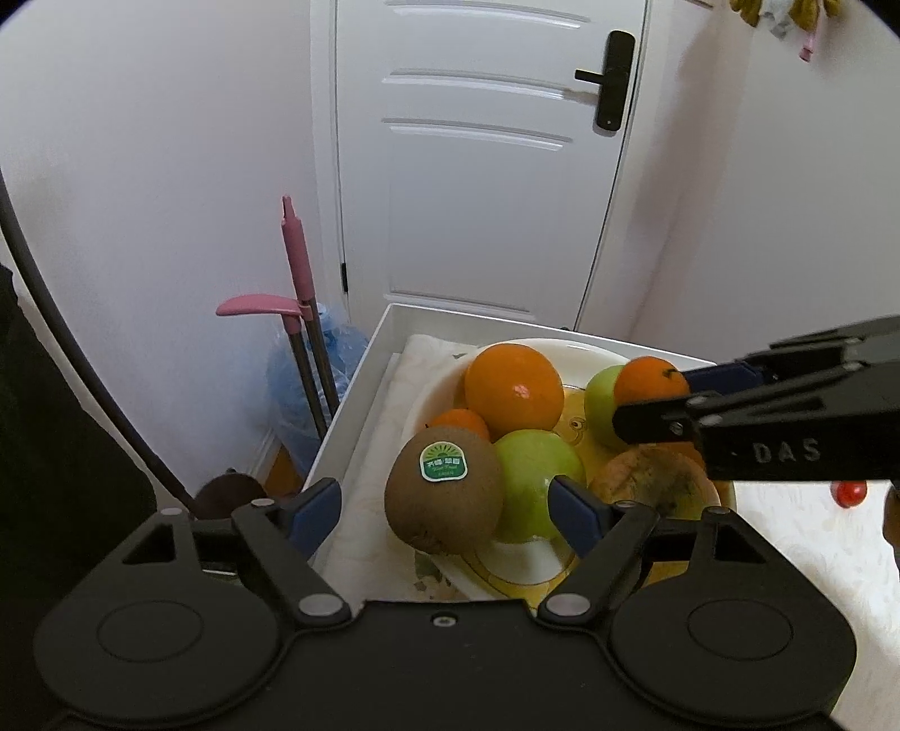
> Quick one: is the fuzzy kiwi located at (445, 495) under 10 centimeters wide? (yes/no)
Yes.
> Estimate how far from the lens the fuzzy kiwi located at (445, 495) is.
It's roughly 156 millimeters from the lens.
